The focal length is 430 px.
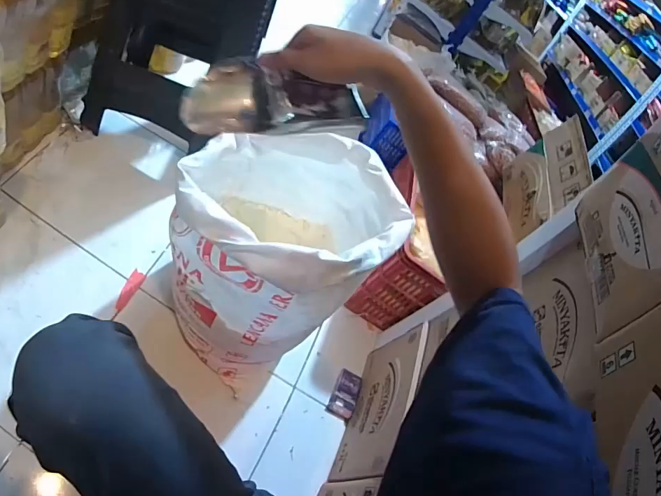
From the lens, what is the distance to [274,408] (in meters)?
0.85

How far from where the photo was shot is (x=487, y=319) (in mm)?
336

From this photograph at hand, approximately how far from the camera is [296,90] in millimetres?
406

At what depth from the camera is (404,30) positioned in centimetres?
165.3

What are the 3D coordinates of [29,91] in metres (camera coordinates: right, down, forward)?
(-0.593, -0.334, 0.678)

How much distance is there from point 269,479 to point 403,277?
51.8 centimetres

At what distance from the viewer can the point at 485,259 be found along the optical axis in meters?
0.36

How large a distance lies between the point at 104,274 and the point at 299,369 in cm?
47.1

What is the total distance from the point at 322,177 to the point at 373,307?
39.3 cm

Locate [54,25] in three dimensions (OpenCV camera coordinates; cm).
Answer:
(-49.1, -43.8, 61.3)

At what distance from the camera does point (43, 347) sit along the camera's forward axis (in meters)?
0.26

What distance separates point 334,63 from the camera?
34.9 cm

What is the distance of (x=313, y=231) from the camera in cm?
87.8

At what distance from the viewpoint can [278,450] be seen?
0.81 metres

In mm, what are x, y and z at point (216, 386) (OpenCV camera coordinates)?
(-211, 273, 787)
